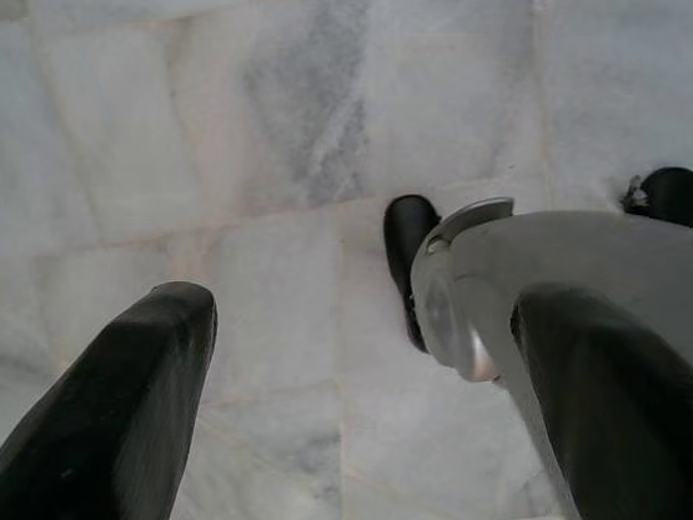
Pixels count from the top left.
Give me the range from the camera to the spot at pixel (344, 1). Report lengths in centimetres. Reply in plain English.
Roughly 58.1 centimetres from the viewpoint.

Depth to the spot at pixel (638, 359), please. Report lengths in centimetres. Reply in plain English.
Its depth is about 7.0 centimetres.

Range to the spot at pixel (6, 40) (centimetres)? Reply in plain English.
Maybe 60.4 centimetres.

Camera distance of the spot at pixel (365, 471) (centimetres)? Reply in plain English.
66.9 centimetres.

What's the camera depth reading for the spot at pixel (661, 90) (centimetres)? Reply in plain English.
Approximately 58.5 centimetres.

Say the depth of the spot at pixel (371, 273). Report lengths in centimetres. Reply in plain English.
About 62.8 centimetres.

So how far away from us is the spot at pixel (299, 350) in this picture (centimetres)? Reply in plain English.
Close to 64.8 centimetres.

